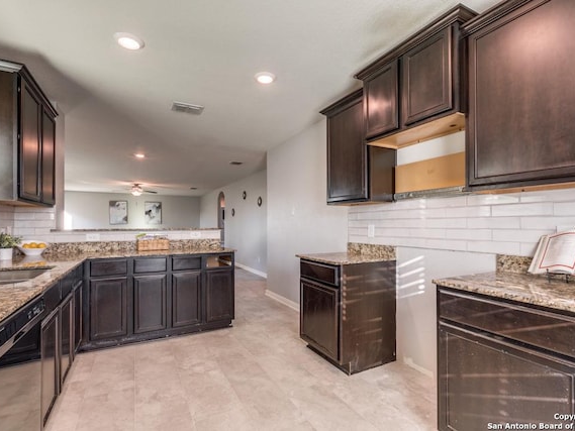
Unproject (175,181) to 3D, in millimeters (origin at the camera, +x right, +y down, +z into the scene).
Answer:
(-3069, -942, 8739)

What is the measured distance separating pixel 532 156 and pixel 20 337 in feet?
8.32

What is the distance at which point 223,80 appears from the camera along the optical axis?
2.74 m

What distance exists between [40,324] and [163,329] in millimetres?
1757

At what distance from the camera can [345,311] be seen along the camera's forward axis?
8.34ft

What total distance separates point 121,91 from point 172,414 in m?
2.71

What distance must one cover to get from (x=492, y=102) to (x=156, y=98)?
2835 mm

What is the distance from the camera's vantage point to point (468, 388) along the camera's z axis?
1.60 m

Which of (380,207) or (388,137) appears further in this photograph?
(380,207)

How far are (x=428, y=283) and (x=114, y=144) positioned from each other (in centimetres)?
476

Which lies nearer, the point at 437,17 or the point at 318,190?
the point at 437,17

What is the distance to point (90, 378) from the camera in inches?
98.7

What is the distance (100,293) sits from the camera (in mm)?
3068

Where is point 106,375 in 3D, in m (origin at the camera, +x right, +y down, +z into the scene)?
(-1.44, 1.28, 2.54)

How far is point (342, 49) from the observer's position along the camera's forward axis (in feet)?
7.46

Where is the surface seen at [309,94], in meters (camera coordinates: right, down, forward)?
(0.22, -1.16, 3.04)

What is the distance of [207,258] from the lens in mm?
3584

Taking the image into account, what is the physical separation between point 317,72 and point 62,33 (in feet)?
5.86

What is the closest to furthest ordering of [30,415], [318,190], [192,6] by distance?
[30,415] → [192,6] → [318,190]

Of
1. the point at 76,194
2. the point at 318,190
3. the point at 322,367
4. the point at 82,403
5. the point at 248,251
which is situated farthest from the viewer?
the point at 76,194

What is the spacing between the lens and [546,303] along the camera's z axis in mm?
1278

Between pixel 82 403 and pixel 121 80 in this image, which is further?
pixel 121 80

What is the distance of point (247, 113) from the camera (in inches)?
139
